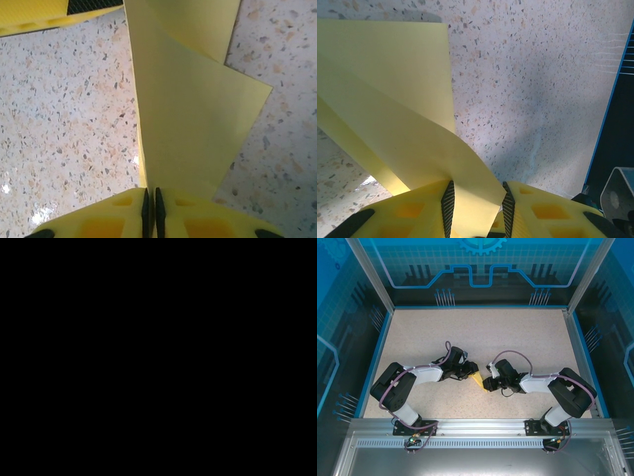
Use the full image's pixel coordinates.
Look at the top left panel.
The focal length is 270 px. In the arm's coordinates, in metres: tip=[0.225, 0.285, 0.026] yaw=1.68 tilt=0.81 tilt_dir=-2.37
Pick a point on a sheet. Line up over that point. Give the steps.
Sheet: at (196, 111)
Going straight down, the gripper lands at: (179, 192)
Offset right in the picture ≈ 0.012 m
Offset up in the picture ≈ 0.032 m
Picture right, in the arm's axes = (cos(yaw), sin(yaw)) = (cos(1.68), sin(1.68)) = (-0.109, 0.994)
Picture up, in the arm's axes = (-sin(yaw), cos(yaw)) = (-0.994, -0.109)
Move = offset right · picture right + offset up · picture up = 0.012 · (-0.109, 0.994) + 0.032 · (-0.994, -0.109) = (-0.033, 0.008) m
Target = tip + move = (0.225, 0.285) + (-0.033, 0.008) = (0.192, 0.293) m
Length of the move = √((-0.033)² + 0.008²) = 0.034 m
Lined up already (within 0.02 m)? 0.034 ≥ 0.02, so no
